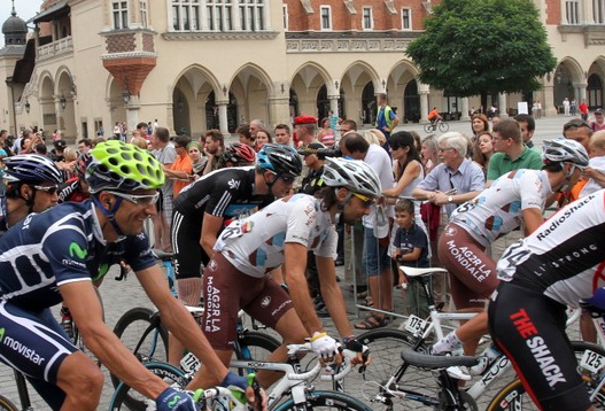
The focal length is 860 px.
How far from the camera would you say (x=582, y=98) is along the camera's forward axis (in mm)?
61441

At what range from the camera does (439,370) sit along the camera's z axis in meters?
3.71

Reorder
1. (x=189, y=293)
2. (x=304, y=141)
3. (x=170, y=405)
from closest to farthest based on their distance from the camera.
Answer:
(x=170, y=405)
(x=189, y=293)
(x=304, y=141)

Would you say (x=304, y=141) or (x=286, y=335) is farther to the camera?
(x=304, y=141)

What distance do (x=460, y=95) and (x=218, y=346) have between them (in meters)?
48.5

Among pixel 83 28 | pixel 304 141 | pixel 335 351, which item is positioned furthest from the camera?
pixel 83 28

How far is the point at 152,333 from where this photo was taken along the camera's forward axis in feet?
19.9

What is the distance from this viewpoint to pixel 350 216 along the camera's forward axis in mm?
4811

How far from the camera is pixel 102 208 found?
3.64 metres

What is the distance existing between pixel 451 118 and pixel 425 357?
56.5 meters

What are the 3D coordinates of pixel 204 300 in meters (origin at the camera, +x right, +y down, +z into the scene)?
(-0.60, 0.58, 5.28)

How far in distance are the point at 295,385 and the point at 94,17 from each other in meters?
42.9

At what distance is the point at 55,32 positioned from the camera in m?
51.2

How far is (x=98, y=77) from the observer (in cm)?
4441

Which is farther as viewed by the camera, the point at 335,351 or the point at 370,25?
the point at 370,25

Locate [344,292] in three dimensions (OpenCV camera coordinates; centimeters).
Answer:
(48, 100, 1016)

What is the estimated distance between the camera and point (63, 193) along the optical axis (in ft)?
21.3

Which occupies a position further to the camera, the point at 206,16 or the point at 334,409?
the point at 206,16

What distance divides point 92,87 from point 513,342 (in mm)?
43761

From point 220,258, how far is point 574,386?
7.80 feet

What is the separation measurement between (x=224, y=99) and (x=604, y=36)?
30.6 meters

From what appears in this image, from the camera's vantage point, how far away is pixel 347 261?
1087cm

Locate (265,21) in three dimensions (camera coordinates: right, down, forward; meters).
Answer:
(-2.07, -10.37, 48.17)
